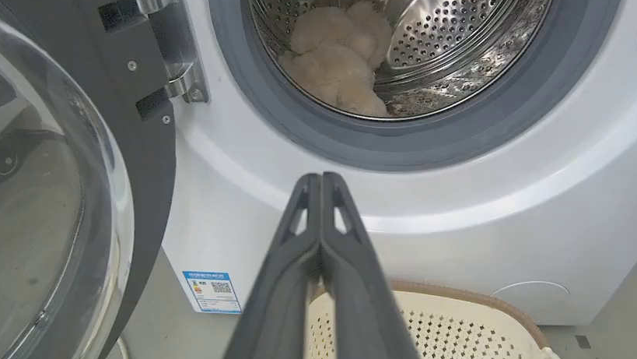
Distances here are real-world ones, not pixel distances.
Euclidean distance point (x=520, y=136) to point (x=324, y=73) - 29.2 centimeters
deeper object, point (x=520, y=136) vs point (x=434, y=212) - point (x=434, y=212)
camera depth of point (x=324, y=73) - 55.9 centimeters
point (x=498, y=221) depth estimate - 42.3 centimeters
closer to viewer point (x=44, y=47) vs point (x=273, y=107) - point (x=44, y=47)
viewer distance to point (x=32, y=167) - 24.7 centimeters
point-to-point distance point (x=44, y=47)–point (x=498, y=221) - 43.7 centimeters
